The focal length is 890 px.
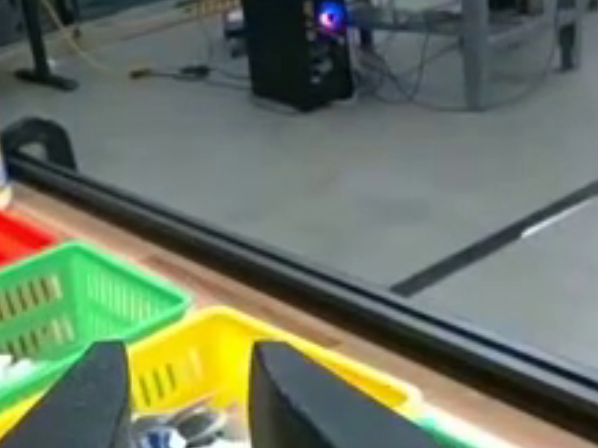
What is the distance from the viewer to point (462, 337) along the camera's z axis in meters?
0.43

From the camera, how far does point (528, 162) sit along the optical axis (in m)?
3.04

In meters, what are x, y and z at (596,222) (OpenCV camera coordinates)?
(0.780, -0.003, 2.593)

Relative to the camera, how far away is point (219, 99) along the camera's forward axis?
162.64 inches

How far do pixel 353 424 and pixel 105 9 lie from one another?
498.0cm

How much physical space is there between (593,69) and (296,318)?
3.62 m

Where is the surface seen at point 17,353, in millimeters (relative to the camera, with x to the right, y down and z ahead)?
(-148, 68, 450)

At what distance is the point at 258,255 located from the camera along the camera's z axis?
52.5 cm

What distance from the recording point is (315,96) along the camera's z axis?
374.0 centimetres

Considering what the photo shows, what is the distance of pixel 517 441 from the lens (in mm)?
379

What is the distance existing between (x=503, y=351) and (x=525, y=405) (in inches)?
1.04

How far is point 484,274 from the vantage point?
7.854ft

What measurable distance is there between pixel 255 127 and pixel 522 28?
1.18m

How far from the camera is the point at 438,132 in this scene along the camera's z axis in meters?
3.39

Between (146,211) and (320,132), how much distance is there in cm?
296.6

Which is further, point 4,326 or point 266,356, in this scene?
point 4,326

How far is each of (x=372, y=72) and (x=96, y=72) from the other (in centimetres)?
157.7

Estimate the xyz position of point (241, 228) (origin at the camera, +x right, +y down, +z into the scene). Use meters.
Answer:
(-0.190, 0.012, 2.801)

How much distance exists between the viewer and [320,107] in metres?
3.83
